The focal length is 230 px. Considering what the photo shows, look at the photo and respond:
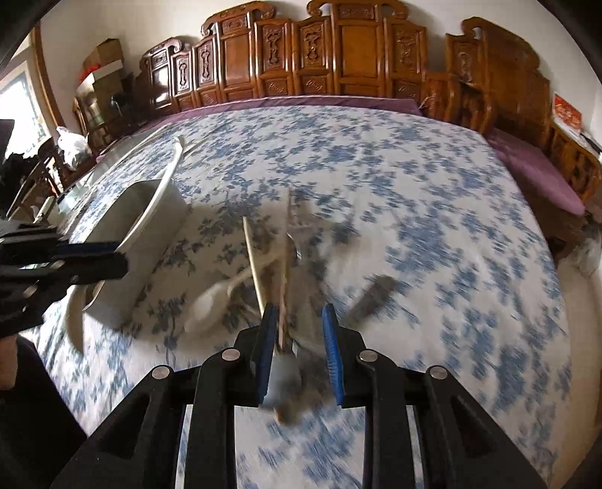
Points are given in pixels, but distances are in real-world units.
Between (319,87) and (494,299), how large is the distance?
1237 millimetres

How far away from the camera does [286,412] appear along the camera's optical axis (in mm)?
140

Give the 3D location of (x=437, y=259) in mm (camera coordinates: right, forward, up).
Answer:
(143, 213, -14)

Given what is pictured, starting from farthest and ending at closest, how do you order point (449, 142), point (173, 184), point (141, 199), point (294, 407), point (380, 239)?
1. point (449, 142)
2. point (141, 199)
3. point (173, 184)
4. point (380, 239)
5. point (294, 407)

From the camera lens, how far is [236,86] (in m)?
1.135

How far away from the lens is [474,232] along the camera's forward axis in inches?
9.08

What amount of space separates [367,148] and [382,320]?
302 millimetres

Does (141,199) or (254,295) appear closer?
(254,295)

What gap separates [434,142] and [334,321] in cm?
45.6

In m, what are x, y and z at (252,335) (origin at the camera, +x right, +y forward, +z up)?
(-0.020, 0.090, -0.038)

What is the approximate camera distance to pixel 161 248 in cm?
25.4

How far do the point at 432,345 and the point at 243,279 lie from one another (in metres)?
0.182

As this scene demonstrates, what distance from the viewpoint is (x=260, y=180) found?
33.3 cm

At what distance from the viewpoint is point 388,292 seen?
0.198m

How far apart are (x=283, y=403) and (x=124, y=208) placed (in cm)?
35.2

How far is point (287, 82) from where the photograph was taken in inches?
41.55

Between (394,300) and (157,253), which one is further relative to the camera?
(157,253)

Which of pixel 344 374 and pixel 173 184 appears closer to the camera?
pixel 344 374

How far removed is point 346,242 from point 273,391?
6.29 inches

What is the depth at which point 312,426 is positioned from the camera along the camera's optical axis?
0.432ft

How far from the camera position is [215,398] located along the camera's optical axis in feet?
0.175

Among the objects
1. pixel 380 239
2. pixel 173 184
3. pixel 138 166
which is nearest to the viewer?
pixel 380 239

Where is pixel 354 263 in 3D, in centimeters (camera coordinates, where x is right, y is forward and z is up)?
(5.2, 22.3, -1.8)
